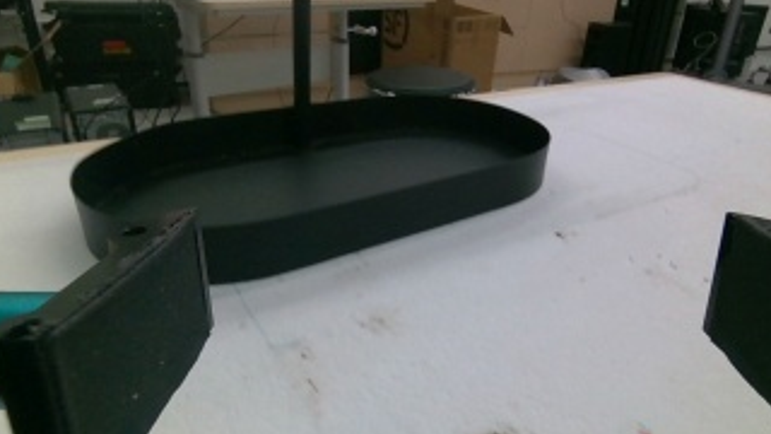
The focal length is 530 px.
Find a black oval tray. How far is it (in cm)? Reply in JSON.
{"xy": [309, 184], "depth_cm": 33.5}
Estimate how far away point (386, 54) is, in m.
2.69
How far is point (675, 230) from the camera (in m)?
0.30
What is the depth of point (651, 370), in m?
0.20
